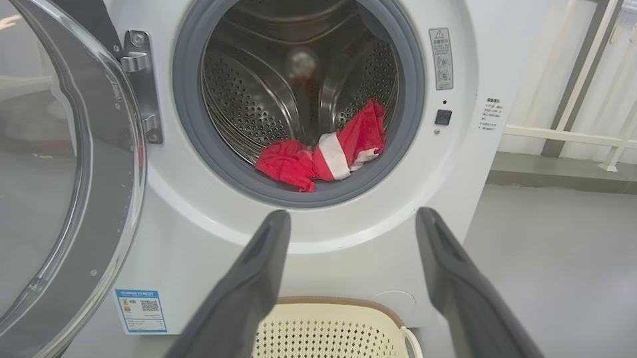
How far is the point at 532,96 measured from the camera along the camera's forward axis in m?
1.504

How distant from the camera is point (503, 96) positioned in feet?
1.487

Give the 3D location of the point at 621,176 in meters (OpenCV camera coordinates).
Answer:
(1.517, -0.015, 1.449)

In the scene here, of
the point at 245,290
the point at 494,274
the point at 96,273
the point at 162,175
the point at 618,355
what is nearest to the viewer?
the point at 245,290

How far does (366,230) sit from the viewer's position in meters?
0.566

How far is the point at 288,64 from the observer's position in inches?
31.62

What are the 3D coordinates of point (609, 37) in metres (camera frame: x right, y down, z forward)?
(1.311, -0.646, 1.316)

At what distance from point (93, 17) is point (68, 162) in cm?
14.6

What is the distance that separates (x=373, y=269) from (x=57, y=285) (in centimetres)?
44.4

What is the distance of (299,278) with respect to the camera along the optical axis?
587 millimetres

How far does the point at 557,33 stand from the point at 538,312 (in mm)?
1263

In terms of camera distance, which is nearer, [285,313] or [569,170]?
[285,313]

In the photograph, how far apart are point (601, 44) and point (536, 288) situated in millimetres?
1242

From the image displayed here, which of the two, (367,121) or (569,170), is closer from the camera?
(367,121)

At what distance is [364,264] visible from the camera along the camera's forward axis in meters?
0.583

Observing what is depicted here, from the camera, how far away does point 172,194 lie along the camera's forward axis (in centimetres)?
51.3

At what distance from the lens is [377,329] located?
0.578 m

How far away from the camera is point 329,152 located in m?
0.577

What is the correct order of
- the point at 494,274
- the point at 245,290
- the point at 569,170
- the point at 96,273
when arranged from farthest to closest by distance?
the point at 569,170, the point at 494,274, the point at 96,273, the point at 245,290

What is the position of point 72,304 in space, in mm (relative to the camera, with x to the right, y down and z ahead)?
(-219, 113, 301)

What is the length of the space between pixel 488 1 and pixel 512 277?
0.806m

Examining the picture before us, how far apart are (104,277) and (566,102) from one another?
6.243 ft
